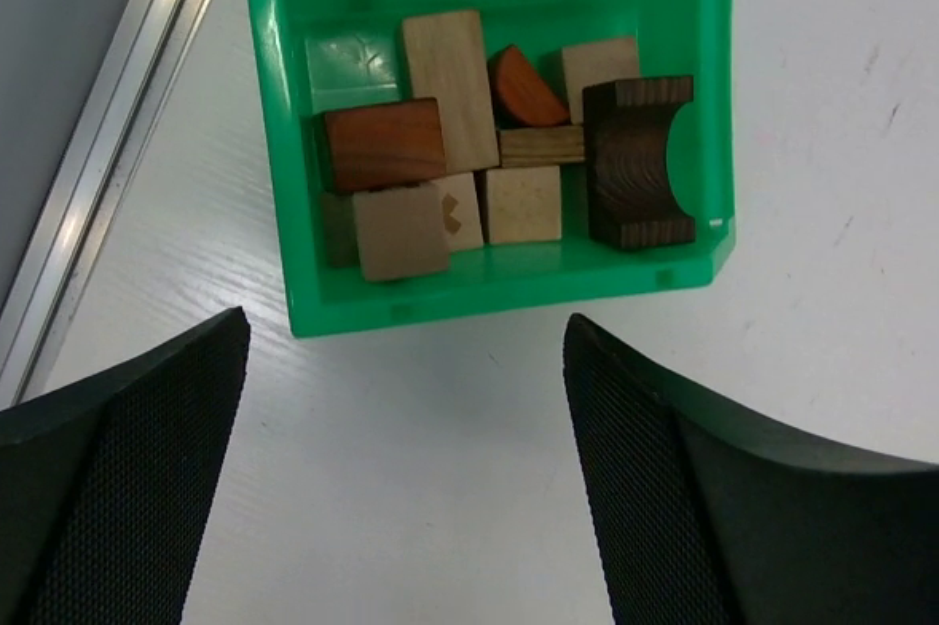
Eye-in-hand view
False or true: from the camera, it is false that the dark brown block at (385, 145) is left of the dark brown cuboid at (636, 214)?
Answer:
false
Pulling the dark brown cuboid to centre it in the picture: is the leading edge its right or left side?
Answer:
left
